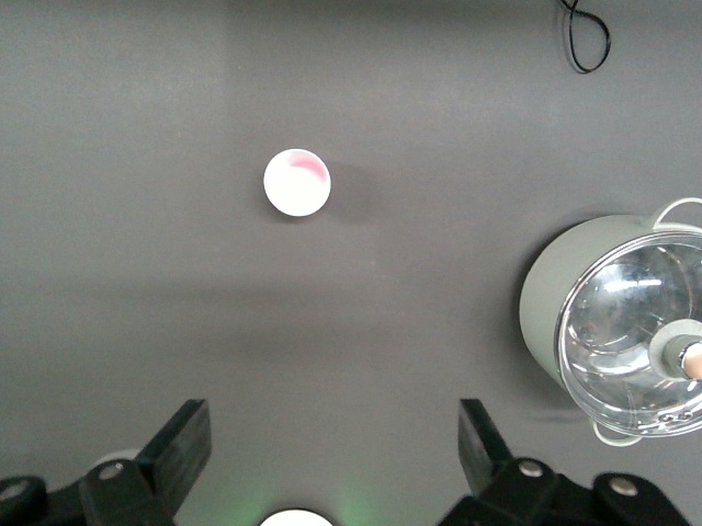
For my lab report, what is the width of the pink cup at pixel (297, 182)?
8.6 centimeters.
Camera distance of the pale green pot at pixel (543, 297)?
52.1 centimeters.
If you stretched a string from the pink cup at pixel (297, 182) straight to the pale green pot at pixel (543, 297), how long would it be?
34.4 centimeters.
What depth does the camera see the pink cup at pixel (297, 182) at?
56.0 centimeters.
